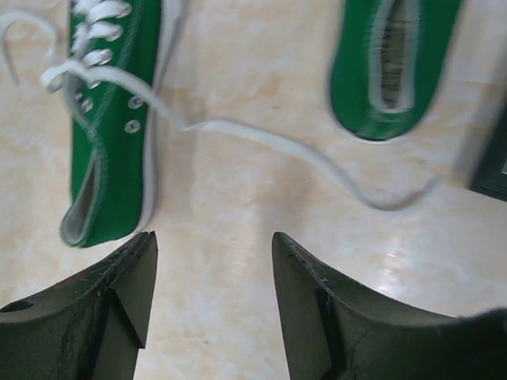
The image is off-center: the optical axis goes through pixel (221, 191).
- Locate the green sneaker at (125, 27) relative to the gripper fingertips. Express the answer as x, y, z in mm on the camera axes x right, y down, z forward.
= (-62, -133, 86)
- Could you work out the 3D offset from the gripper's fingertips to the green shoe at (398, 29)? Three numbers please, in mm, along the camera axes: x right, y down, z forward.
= (97, -106, 31)
